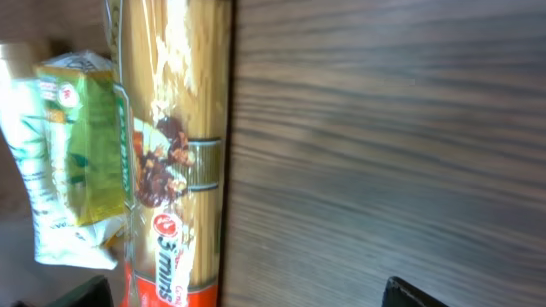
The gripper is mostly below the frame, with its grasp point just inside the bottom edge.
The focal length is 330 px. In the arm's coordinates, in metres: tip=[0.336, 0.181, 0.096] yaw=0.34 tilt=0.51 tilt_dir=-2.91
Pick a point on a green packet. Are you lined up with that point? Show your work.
Green packet: pixel (75, 75)
Going straight down, the gripper lands at: (335, 180)
Offset right in the picture ≈ -0.159 m
Offset up in the picture ≈ 0.052 m
Picture right, in the arm's axes = (cos(yaw), sin(yaw)) = (cos(0.34), sin(0.34)) = (0.943, 0.333)
Picture up, in the arm's axes = (-sin(yaw), cos(yaw)) = (-0.333, 0.943)
Move = offset right × picture right + offset up × picture up = -0.159 × (0.943, 0.333) + 0.052 × (-0.333, 0.943) = (-0.167, -0.004) m
Target = tip + move = (0.336, 0.181) + (-0.167, -0.004) = (0.169, 0.177) m
Length of the move = √((-0.167)² + (-0.004)²) = 0.167 m
Lined up (within 0.02 m)? 0.167 ≥ 0.02, so no
